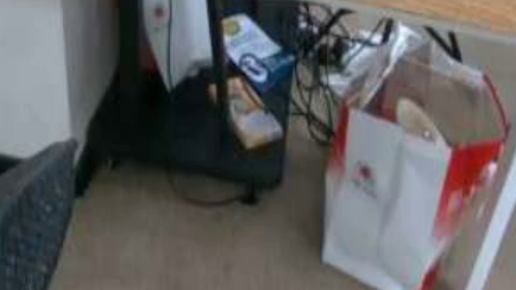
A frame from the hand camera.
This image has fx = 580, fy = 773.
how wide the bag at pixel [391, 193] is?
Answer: About 29.0 centimeters.
